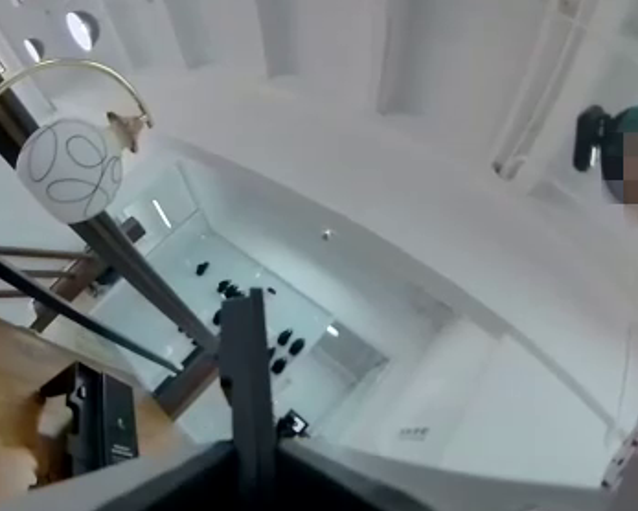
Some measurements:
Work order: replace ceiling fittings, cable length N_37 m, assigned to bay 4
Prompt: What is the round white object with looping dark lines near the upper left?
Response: a lamp shade

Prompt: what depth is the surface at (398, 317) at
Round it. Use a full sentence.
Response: The surface at (398, 317) is at a depth of 392 cm.

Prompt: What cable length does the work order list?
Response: N_37 m

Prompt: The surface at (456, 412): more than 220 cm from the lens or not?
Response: no

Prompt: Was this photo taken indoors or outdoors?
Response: indoors

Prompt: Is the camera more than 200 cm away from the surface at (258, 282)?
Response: yes

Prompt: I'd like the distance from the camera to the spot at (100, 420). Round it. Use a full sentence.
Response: The spot at (100, 420) lies at roughly 25 cm from the camera.

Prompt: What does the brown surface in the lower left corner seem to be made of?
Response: wood

